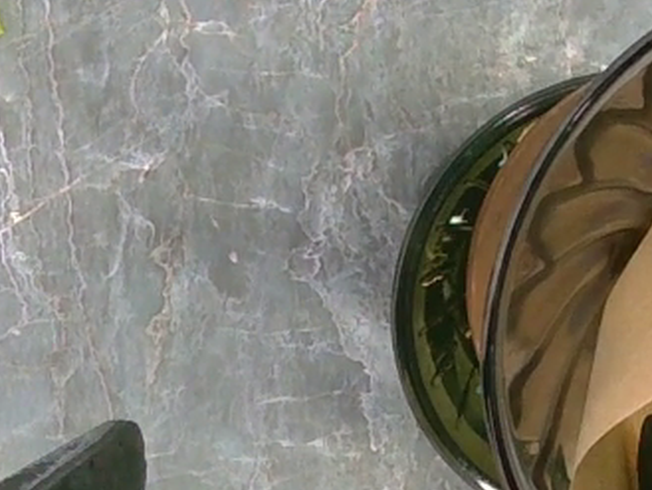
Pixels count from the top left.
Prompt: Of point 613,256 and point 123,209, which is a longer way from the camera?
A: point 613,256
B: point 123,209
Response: B

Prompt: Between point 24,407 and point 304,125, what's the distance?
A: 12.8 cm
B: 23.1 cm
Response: A

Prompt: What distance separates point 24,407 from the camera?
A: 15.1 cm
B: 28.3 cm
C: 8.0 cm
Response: B

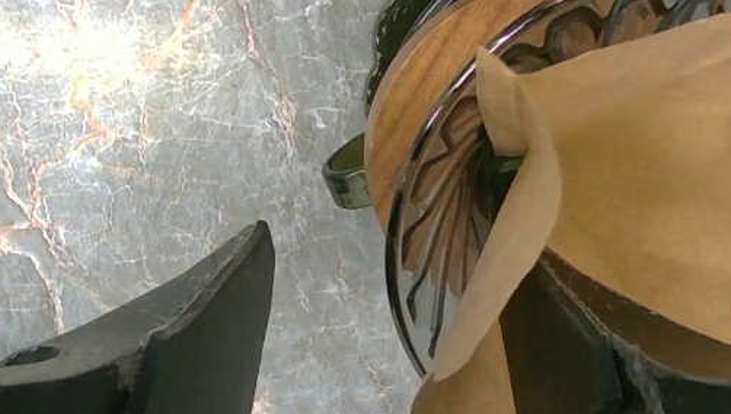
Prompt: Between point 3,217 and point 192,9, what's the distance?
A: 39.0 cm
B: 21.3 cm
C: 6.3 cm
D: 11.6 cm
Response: D

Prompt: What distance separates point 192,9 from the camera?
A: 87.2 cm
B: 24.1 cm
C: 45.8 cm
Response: B

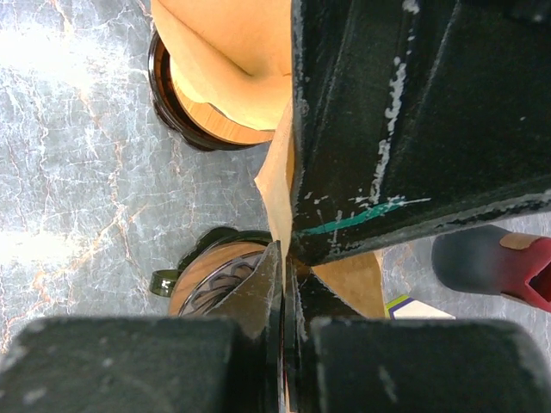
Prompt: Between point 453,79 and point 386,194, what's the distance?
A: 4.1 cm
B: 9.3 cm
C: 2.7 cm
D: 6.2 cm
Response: C

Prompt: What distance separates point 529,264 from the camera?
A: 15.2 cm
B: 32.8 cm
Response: B

